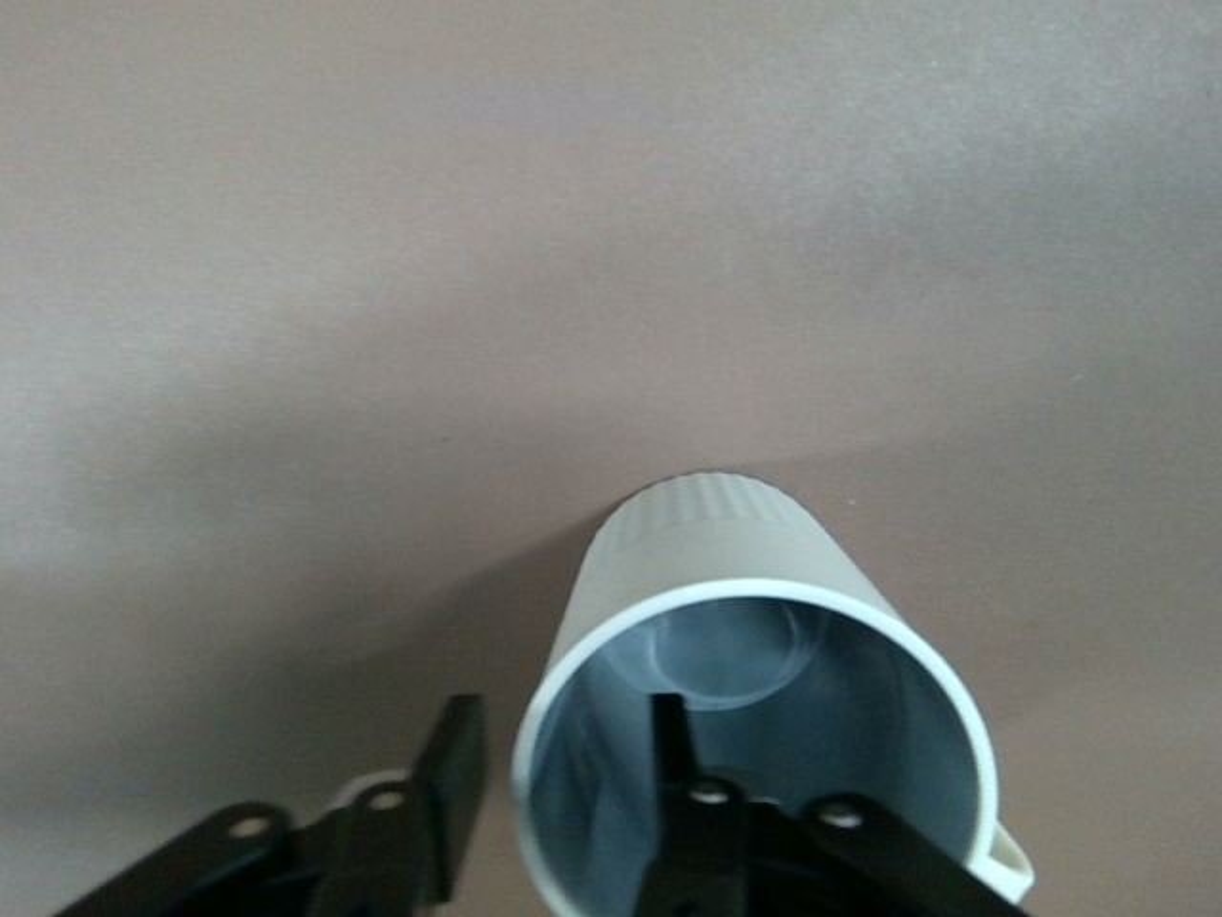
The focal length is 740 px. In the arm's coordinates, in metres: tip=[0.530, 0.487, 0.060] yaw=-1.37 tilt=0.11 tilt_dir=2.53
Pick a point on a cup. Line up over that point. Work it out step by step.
Cup: pixel (766, 707)
Spot straight below the gripper: (567, 730)
Error right in the picture ≈ 0.051 m
Error up in the picture ≈ -0.021 m, after correcting for the viewing angle (in raw pixels, the point is above the landing spot)
Picture right, in the arm's axes = (cos(yaw), sin(yaw)) = (cos(-1.37), sin(-1.37)) = (0.199, -0.980)
Picture up, in the arm's axes = (-sin(yaw), cos(yaw)) = (0.980, 0.199)
Move = error right × picture right + error up × picture up = 0.051 × (0.199, -0.980) + (-0.021) × (0.980, 0.199) = (-0.010, -0.054) m
New position = tip + move = (0.530, 0.487) + (-0.010, -0.054) = (0.520, 0.433) m
Distance to move = √((-0.010)² + (-0.054)²) = 0.055 m
Already lined up (within 0.02 m)? 0.055 ≥ 0.02, so no
